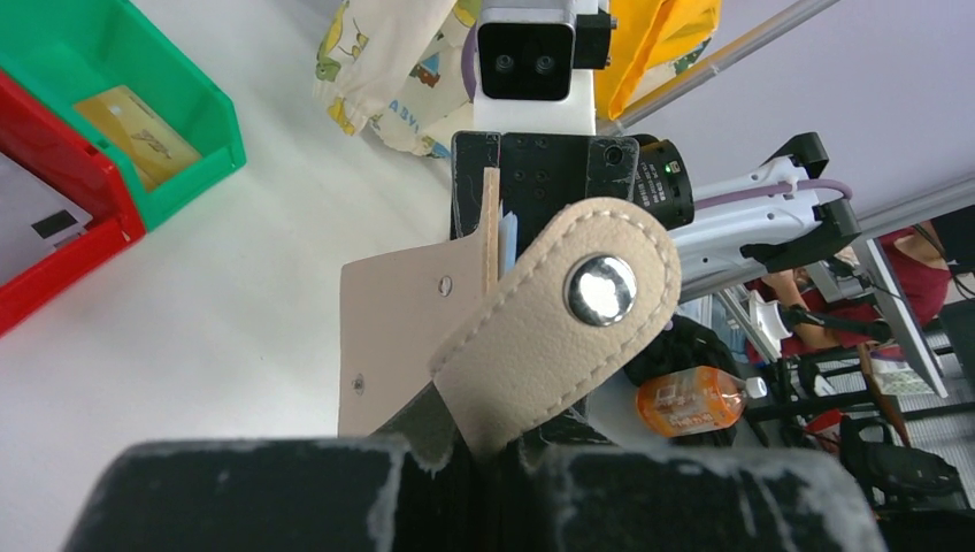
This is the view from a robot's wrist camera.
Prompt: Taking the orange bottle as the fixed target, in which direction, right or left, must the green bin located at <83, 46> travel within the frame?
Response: Right

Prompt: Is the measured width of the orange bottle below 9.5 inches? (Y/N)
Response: Y

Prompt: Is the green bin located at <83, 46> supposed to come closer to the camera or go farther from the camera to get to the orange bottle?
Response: Farther

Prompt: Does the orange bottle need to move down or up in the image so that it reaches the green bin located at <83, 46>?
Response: Up

